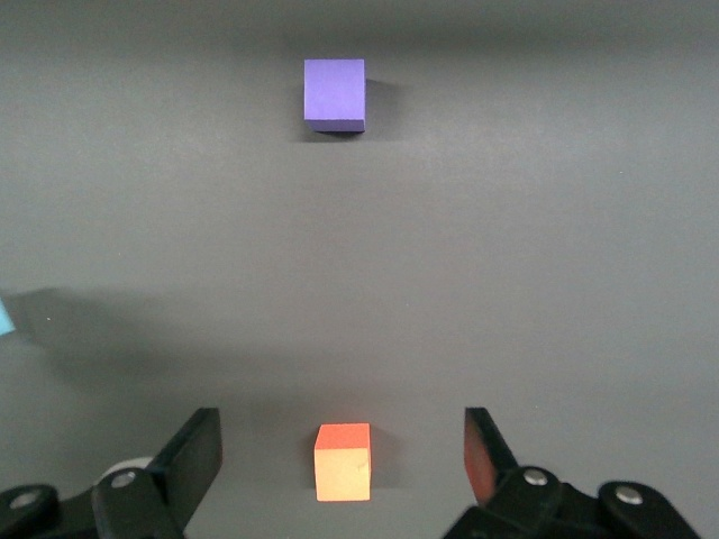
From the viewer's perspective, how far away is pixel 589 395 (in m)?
0.53

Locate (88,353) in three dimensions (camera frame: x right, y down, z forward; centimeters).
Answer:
(-34.5, 10.3, 54.3)

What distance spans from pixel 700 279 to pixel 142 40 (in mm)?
709

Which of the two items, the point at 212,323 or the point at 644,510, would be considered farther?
the point at 212,323

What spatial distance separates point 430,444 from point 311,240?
0.29m

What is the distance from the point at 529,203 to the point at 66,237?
0.56m

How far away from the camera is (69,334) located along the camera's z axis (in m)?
0.54

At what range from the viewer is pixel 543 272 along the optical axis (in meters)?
0.51

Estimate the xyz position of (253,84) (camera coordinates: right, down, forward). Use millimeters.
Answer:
(-126, -215, 499)

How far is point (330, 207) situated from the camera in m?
0.51

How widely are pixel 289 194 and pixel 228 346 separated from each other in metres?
0.20

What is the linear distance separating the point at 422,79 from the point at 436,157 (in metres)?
0.09

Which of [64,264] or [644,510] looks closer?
[644,510]

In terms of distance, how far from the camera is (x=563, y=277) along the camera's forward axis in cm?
51.2

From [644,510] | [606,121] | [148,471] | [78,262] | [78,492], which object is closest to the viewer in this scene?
[644,510]

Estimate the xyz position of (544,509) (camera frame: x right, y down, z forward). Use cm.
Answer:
(4.0, 5.2, 9.4)

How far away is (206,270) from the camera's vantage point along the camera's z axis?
525mm

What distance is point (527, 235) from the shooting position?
508 mm

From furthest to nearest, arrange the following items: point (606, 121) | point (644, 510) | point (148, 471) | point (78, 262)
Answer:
point (78, 262) → point (606, 121) → point (148, 471) → point (644, 510)

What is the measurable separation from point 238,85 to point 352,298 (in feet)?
0.92

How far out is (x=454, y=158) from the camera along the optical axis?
0.50 meters

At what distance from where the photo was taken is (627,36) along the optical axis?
0.48 meters

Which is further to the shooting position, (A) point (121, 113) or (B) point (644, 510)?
(A) point (121, 113)
